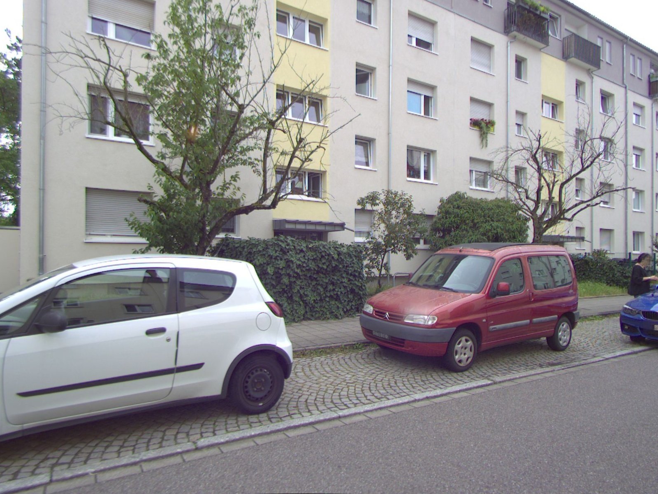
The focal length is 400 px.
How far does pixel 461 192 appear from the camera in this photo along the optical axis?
16.8 metres

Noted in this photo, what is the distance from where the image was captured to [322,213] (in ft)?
49.1

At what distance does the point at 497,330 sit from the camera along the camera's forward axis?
20.4 feet

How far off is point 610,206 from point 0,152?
4116 centimetres

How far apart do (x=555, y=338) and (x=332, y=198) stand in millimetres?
9428

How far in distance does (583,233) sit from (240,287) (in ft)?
86.7

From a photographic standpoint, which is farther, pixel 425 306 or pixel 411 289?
pixel 411 289

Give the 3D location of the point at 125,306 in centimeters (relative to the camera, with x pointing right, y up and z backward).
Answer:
(-228, -64, -441)

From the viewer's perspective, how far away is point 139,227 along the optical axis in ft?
31.0

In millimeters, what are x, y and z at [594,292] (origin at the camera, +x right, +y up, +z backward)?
(9588, -1596, -15240)

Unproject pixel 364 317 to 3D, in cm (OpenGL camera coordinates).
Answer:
(53, -103, -618)

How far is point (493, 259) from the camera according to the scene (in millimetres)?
6303

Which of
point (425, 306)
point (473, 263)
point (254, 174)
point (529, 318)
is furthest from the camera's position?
point (254, 174)

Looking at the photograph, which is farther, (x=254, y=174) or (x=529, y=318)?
(x=254, y=174)

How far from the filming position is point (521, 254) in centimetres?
669

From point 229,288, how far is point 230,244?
5.61 m

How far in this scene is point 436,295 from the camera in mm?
5747

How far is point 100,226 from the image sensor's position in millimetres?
11109

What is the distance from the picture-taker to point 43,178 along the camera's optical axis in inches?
402

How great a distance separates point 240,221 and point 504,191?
1409cm

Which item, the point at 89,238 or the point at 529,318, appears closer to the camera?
the point at 529,318

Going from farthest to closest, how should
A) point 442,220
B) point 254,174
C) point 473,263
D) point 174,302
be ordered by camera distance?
point 442,220 → point 254,174 → point 473,263 → point 174,302

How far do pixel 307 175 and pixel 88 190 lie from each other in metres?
7.83
